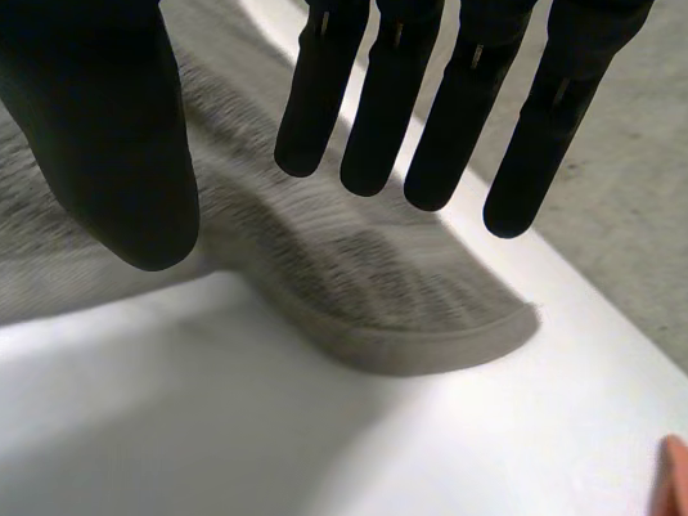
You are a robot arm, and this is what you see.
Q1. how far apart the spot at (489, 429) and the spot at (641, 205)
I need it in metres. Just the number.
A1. 0.389

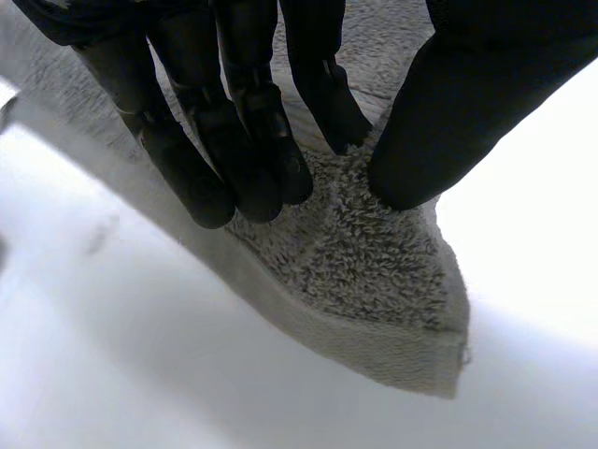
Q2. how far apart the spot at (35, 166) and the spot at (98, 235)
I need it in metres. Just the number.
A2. 0.064

